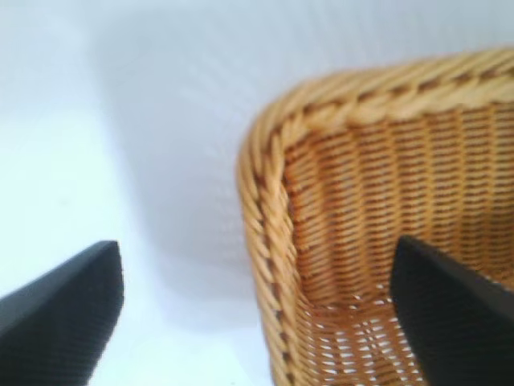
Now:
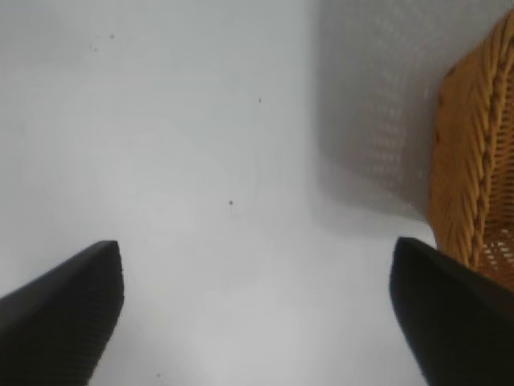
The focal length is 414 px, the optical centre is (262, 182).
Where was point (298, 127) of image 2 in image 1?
[118, 223]
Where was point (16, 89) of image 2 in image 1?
out of view
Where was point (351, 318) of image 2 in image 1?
out of view
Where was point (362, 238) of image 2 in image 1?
[225, 325]
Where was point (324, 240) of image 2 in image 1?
[181, 335]
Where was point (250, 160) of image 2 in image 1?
hidden
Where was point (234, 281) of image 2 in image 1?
out of view
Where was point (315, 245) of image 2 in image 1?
[171, 342]
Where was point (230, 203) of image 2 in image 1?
hidden
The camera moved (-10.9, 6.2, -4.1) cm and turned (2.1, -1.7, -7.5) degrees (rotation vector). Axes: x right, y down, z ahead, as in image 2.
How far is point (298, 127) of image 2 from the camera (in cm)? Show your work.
Same point in image 1: (118, 223)
Lens distortion: small
With the camera's turn undone = (118, 223) rotated by (-2.1, 1.7, 7.5) degrees = (126, 220)
Shift in x = 126 - 298 = -172 px
Pixels from centre = 126 - 262 = -136 px
Depth = (focal length * move right - pixels from centre * move ahead) / shift = (414 * (-10.9) - (-136) * (-4.1)) / (-172) = (-4512.6 - 557.6) / (-172) = -5070.2 / (-172) = 29.5 cm
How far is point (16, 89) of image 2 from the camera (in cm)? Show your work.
Same point in image 1: out of view, so can't triangulate
Depth: about 26.8 cm
